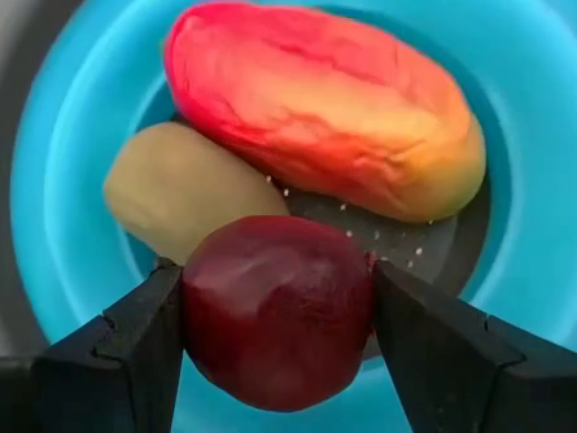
[request] need width of the fruit at <309, 91>
I need it in centimeters. Digits only.
[reply] 5.6
[request] What's the distance to the blue bowl at <525, 26> from the camera position (centimeters)? Digits only.
[reply] 12.1
[request] Give me the longest visible dimension of the fruit at <309, 91>. I need it in centimeters. Digits only.
[reply] 11.1
[request] What's the spatial distance between the blue bowl at <525, 26> and the fruit at <309, 91> (centimeters)? Digits only.
[reply] 6.5
